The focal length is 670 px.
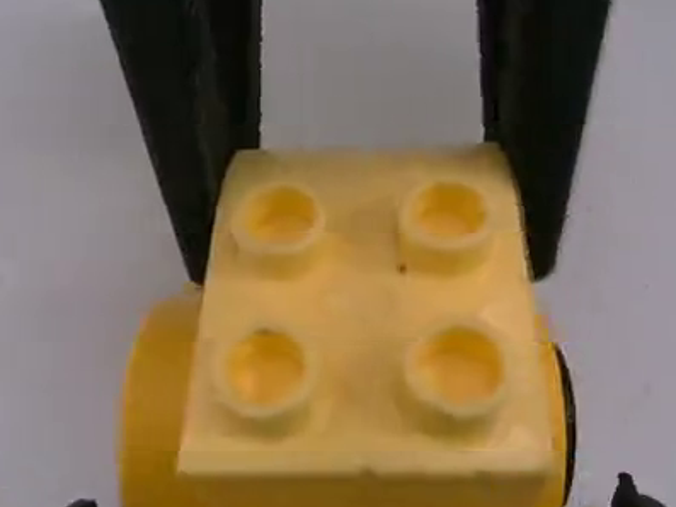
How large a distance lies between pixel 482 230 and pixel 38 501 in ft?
0.278

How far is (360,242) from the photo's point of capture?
70 millimetres

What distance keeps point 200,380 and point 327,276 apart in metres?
0.016

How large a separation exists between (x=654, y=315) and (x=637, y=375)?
1.5 centimetres

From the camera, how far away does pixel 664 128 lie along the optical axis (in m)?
0.158

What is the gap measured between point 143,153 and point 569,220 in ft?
0.312

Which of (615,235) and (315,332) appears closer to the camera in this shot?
(315,332)

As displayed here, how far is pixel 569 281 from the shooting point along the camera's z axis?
0.131 metres

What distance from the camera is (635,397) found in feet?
0.379

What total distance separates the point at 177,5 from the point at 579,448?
0.300ft

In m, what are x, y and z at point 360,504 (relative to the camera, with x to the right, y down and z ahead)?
(0.002, 0.024, 0.062)

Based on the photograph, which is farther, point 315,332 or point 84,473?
point 84,473

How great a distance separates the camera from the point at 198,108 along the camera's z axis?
2.82 inches

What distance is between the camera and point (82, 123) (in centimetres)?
15.9

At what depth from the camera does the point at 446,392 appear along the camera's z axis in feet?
0.197

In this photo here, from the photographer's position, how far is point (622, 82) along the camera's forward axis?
169 millimetres

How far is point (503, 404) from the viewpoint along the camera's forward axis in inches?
2.27

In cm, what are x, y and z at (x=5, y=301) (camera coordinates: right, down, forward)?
(-6.4, 0.9, 12.9)

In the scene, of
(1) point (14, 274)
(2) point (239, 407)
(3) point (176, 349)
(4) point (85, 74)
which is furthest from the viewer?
(4) point (85, 74)

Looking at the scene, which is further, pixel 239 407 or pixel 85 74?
pixel 85 74

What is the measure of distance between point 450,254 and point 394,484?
0.023m

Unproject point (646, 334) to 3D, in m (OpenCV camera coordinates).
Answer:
(0.059, 0.015, 0.123)

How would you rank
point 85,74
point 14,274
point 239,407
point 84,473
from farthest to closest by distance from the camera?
point 85,74
point 14,274
point 84,473
point 239,407
